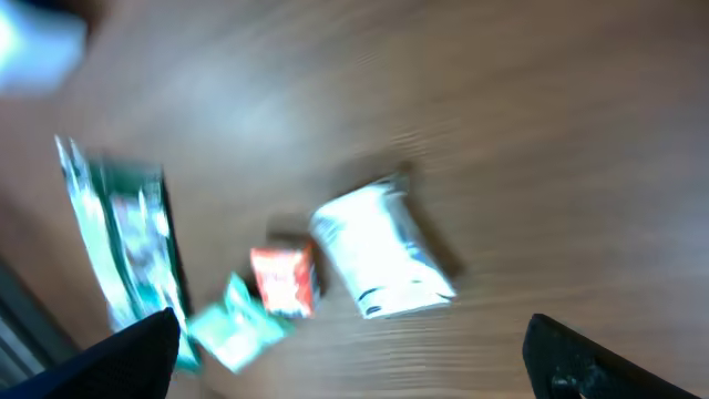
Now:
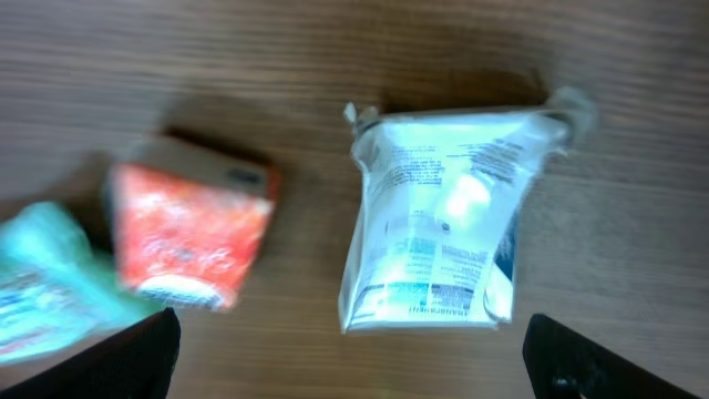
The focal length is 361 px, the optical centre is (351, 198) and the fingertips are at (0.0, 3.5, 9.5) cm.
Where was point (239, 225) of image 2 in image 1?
[294, 266]
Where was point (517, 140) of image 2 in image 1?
[372, 196]
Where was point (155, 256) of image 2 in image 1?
[271, 290]
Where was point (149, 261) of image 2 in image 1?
[270, 293]
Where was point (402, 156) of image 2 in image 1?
[330, 218]
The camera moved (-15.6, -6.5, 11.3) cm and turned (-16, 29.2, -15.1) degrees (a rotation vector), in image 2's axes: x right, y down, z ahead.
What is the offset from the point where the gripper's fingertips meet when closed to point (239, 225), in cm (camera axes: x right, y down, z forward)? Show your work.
In image 1: (294, 266)
Lens distortion: small
Without the rotation = (294, 266) rotated by (16, -29.2, 15.1) degrees = (63, 117)
Shift in x = 63 − 239 = -176 px
Pixels from centre = 63 − 351 = -288 px
Depth = (focal length × move right − pixels from centre × move ahead) ÷ shift = (361 × (-15.6) − (-288) × 11.3) ÷ (-176) = (-5631.6 − (-3254.4)) ÷ (-176) = -2377.2 ÷ (-176) = 13.5 cm
Right of the camera = (x − centre x) × depth ÷ focal length = (239 − 351) × 13.5 ÷ 361 = -4.2 cm
Down from the camera = (y − centre y) × depth ÷ focal length = (225 − 198) × 13.5 ÷ 361 = 1.0 cm
From the fingertips = (right, down, depth) − fingertips = (-4.2, 1.0, 13.5) − (0.0, 3.5, 9.5) = (-4.2, -2.5, 4.0) cm
Would closing now pinch that exact spot? no
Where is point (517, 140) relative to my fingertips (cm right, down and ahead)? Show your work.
In image 1: (372, 196)
Lens distortion: small
Without the rotation = (372, 196) rotated by (16, -29.2, 15.1) degrees = (189, 64)
Shift in x = 189 − 517 = -328 px
Pixels from centre = 189 − 351 = -162 px
Depth = (focal length × move right − pixels from centre × move ahead) ÷ shift = (361 × (-15.6) − (-162) × 11.3) ÷ (-328) = (-5631.6 − (-1830.6)) ÷ (-328) = -3801 ÷ (-328) = 11.6 cm
Right of the camera = (x − centre x) × depth ÷ focal length = (517 − 351) × 11.6 ÷ 361 = 5.3 cm
Down from the camera = (y − centre y) × depth ÷ focal length = (140 − 198) × 11.6 ÷ 361 = -1.9 cm
From the fingertips = (right, down, depth) − fingertips = (5.3, -1.9, 11.6) − (0.0, 3.5, 9.5) = (5.3, -5.4, 2.1) cm
Would closing now pinch that exact spot? no
